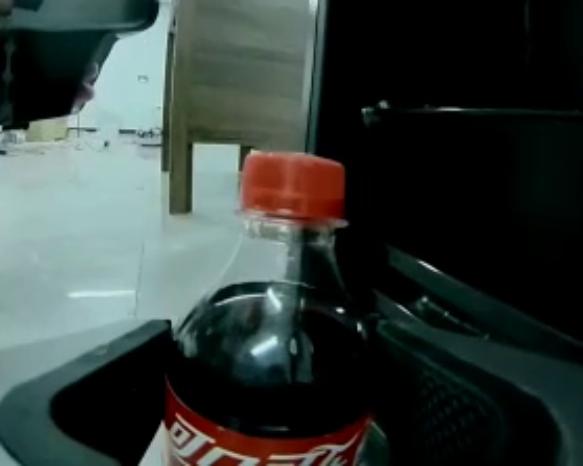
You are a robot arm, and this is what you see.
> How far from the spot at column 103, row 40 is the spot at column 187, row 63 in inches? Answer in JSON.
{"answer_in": 27.3}
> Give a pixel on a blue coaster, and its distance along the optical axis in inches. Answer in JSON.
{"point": null, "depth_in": null}
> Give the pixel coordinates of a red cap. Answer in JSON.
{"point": [291, 182]}
